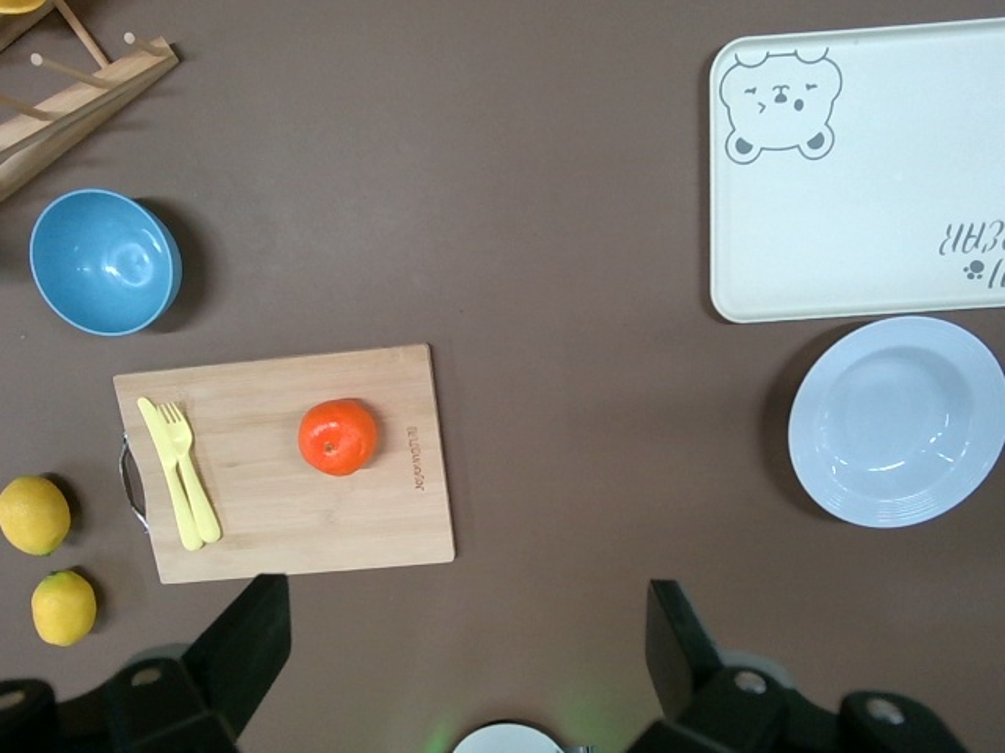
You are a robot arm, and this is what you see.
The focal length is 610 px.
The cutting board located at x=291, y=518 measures 0.32 m across.
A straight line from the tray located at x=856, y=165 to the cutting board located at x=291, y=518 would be 0.68 m long.
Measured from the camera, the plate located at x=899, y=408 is 0.63 m away.
